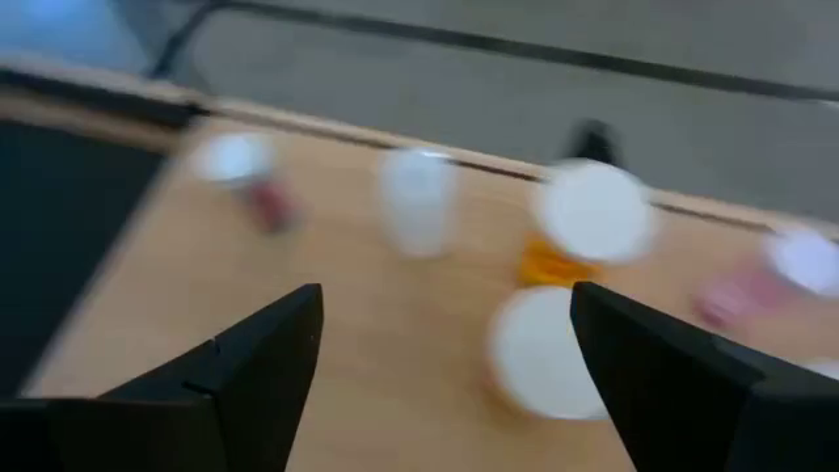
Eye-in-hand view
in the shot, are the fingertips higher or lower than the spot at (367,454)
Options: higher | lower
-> higher
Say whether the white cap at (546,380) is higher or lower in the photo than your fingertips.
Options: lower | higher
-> lower
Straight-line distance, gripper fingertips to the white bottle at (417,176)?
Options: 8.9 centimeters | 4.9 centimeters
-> 8.9 centimeters
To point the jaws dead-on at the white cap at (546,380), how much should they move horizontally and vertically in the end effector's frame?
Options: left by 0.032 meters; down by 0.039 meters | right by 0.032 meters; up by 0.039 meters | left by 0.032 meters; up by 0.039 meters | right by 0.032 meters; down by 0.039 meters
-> right by 0.032 meters; down by 0.039 meters
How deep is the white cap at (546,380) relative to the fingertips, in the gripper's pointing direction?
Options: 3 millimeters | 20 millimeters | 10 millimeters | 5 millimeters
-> 20 millimeters
